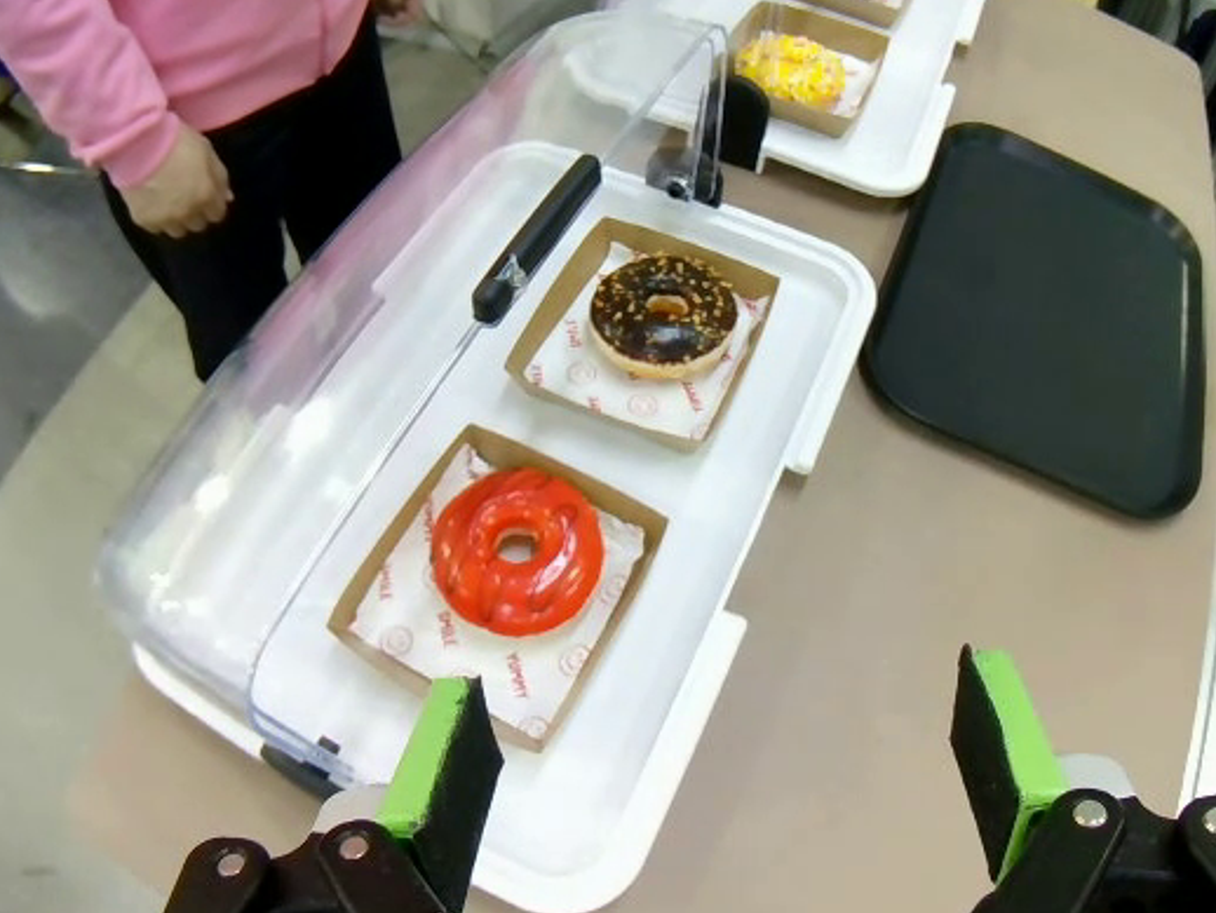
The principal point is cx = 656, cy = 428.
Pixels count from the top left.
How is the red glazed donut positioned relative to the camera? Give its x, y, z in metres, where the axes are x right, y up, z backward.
(-0.075, -0.085, -0.418)
